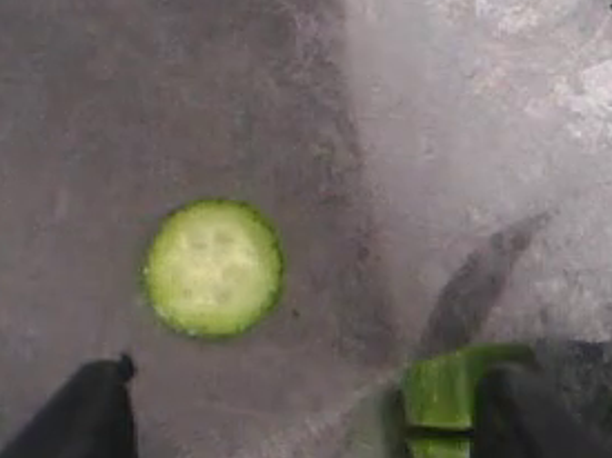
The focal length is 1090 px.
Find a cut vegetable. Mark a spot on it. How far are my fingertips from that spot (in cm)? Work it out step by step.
Where the fingertips would meet: at (307, 442), depth ≈ 12.0 cm
Cut vegetable: at (214, 256), depth ≈ 18.0 cm
Ahead = object depth − fingertip depth = 18.0 − 12.0 = 6.0 cm
Right of the fingertips ≈ -1.4 cm
Down from the fingertips ≈ -1.4 cm
Total distance = √(ahead² + right² + down²) = √(6.0² + (-1.4)² + (-1.4)²) = 6.3 cm
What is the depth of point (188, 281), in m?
0.178
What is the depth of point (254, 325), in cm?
19.5
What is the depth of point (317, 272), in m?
0.202
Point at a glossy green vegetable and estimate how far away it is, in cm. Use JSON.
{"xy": [437, 387], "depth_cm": 19.7}
